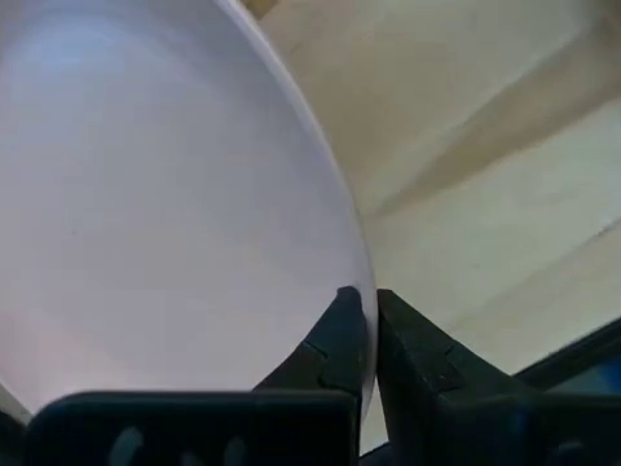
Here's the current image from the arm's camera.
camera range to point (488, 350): 21.6 centimeters.
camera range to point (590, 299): 19.9 centimeters.
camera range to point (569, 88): 15.9 centimeters.
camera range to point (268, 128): 11.1 centimeters.
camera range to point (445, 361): 6.6 centimeters.
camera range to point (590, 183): 17.5 centimeters.
